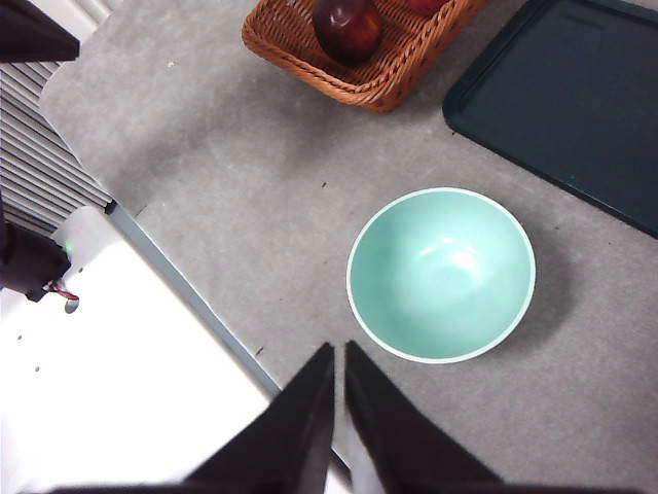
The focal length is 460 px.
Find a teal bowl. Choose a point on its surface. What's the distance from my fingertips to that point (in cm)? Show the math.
Where the fingertips would meet: pixel (340, 357), depth ~ 12.3 cm
Teal bowl: pixel (442, 262), depth ~ 35.0 cm
Forward = object depth - fingertip depth = 35.0 - 12.3 = 22.7 cm
Right of the fingertips ~ 7.9 cm
Down from the fingertips ~ -1.7 cm
Distance = sqrt(forward**2 + right**2 + down**2) = sqrt(22.7**2 + 7.9**2 + (-1.7)**2) = 24.1 cm
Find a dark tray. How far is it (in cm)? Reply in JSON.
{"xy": [558, 97], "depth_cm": 37.2}
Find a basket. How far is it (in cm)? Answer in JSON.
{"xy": [278, 30], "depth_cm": 47.1}
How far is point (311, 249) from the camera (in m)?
0.41
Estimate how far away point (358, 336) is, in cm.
36.2
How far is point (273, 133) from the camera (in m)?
0.47
